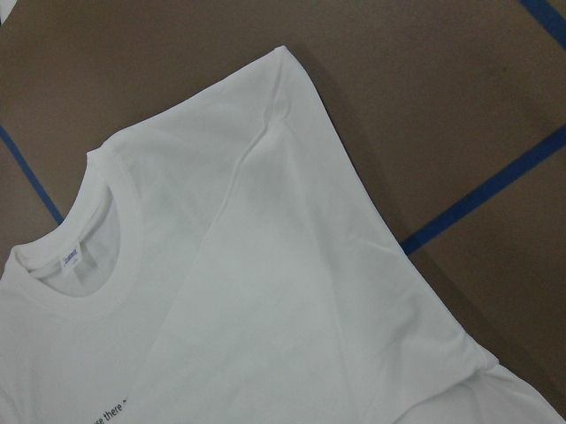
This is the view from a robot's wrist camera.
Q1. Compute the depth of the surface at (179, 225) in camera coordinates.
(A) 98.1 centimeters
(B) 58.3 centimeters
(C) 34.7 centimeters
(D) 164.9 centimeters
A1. (C) 34.7 centimeters

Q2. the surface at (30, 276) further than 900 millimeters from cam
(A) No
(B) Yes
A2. (A) No

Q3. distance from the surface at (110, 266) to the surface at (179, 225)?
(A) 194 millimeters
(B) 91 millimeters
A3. (B) 91 millimeters

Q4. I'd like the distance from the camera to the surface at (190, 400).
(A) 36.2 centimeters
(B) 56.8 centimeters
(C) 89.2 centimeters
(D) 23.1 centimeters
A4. (A) 36.2 centimeters

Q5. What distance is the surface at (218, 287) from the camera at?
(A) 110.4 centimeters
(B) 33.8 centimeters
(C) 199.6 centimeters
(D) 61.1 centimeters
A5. (B) 33.8 centimeters

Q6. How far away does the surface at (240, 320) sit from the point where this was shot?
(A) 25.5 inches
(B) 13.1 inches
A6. (B) 13.1 inches

